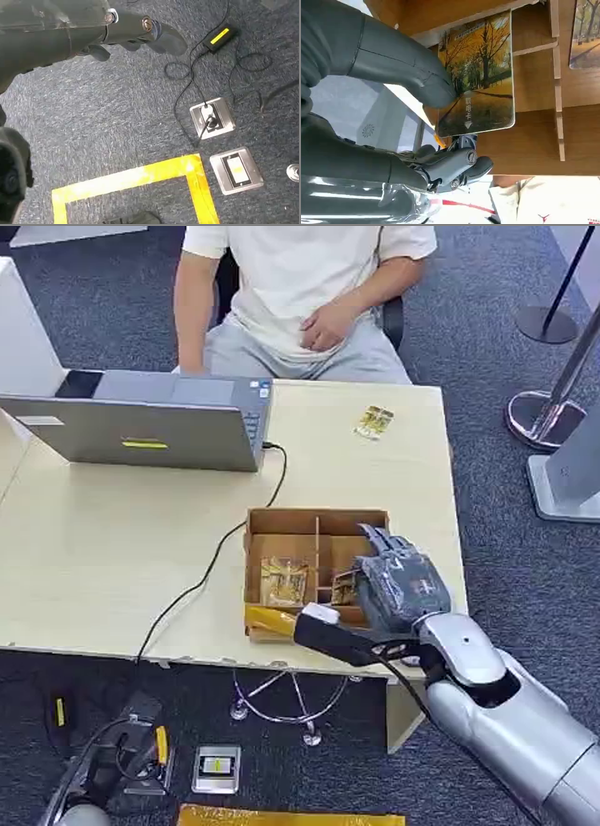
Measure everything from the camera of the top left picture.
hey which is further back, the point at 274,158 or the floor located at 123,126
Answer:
floor located at 123,126
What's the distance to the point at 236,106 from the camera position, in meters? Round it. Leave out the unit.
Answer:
0.64
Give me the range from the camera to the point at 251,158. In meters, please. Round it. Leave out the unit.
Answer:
0.59
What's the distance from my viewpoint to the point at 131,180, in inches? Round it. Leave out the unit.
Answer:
27
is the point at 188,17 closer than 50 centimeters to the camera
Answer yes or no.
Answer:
no
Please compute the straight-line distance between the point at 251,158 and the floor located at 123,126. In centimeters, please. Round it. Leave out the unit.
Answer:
42
